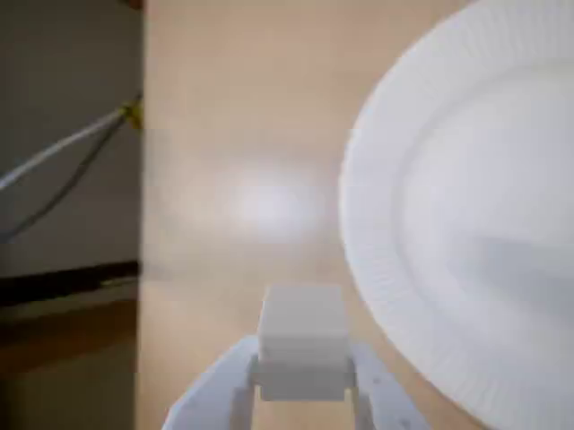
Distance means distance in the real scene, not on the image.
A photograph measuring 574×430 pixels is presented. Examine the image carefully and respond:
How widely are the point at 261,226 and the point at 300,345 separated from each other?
5.96 inches

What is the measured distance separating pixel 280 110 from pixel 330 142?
0.164 feet

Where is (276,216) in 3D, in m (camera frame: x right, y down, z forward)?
(0.011, -0.014, 0.233)

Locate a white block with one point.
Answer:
(302, 327)

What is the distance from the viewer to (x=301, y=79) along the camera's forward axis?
0.719 feet

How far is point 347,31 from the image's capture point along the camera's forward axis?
0.199 metres

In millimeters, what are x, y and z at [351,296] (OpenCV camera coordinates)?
(58, 39, 201)

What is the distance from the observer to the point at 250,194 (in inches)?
9.73

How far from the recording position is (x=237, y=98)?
0.839 feet

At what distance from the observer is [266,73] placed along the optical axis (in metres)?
0.238

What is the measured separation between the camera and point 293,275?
0.226 metres

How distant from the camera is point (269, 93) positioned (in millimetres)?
236

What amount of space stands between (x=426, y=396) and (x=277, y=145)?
0.186 metres

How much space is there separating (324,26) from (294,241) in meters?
0.146

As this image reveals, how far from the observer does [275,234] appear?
23.4cm
